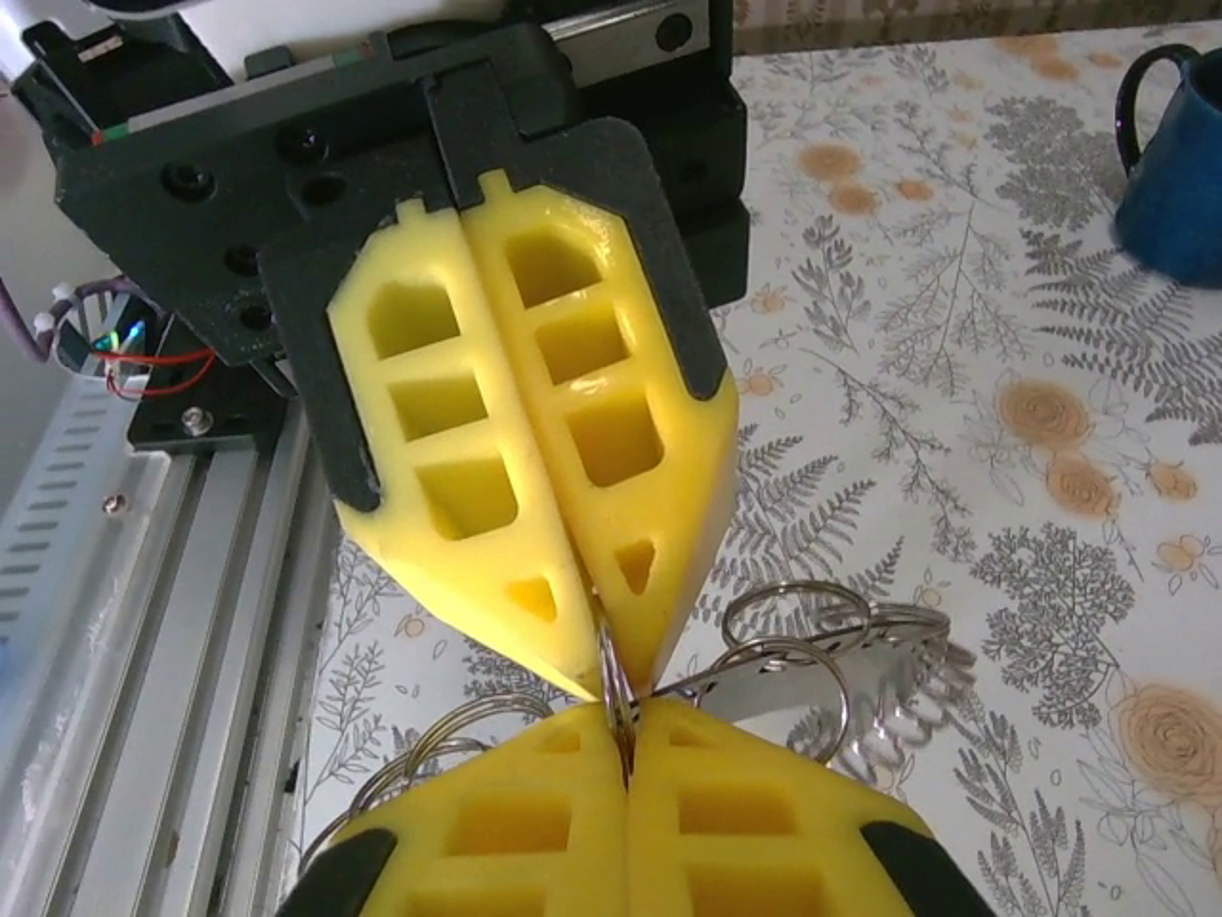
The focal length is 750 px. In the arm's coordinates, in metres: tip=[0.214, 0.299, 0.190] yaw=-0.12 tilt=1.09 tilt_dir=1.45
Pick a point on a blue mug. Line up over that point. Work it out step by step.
Blue mug: at (1169, 218)
Spot straight below the gripper: (633, 909)
Gap right in the picture ≈ 0.279 m
Gap up in the picture ≈ 0.287 m
Picture right, in the arm's axes = (cos(yaw), sin(yaw)) = (cos(-0.12), sin(-0.12)) = (0.993, -0.120)
Picture up, in the arm's axes = (-sin(yaw), cos(yaw)) = (0.120, 0.993)
Move = gap right × picture right + gap up × picture up = 0.279 × (0.993, -0.120) + 0.287 × (0.120, 0.993) = (0.311, 0.252) m
Target = tip + move = (0.214, 0.299) + (0.311, 0.252) = (0.525, 0.551) m
Length of the move = √(0.311² + 0.252²) = 0.400 m
Lined up before moving (within 0.02 m)? 0.400 ≥ 0.02, so no
